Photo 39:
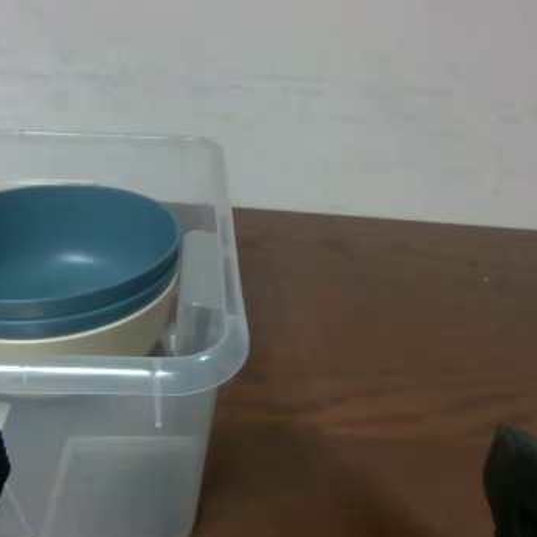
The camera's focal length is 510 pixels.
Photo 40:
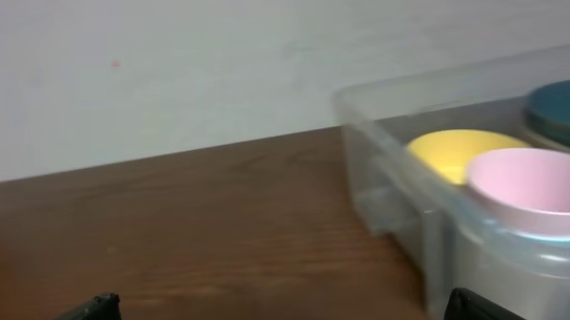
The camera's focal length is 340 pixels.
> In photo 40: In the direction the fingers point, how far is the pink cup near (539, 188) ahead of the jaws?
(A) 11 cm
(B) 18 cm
A
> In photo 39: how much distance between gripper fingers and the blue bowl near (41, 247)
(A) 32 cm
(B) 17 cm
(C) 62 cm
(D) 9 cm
A
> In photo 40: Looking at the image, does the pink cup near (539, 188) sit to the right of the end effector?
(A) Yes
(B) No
A
